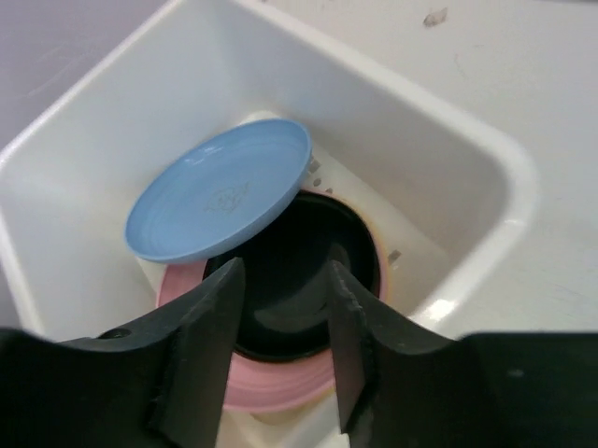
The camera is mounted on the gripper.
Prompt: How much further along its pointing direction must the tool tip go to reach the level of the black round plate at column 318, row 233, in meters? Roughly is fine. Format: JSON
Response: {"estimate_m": 0.11}

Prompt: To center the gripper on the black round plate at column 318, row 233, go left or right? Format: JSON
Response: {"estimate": "right"}

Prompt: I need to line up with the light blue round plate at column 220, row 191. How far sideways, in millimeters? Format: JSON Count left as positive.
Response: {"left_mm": 72}

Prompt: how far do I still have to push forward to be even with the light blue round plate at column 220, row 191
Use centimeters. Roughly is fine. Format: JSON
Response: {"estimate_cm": 17}

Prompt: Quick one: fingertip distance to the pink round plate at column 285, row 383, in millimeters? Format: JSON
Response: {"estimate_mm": 150}

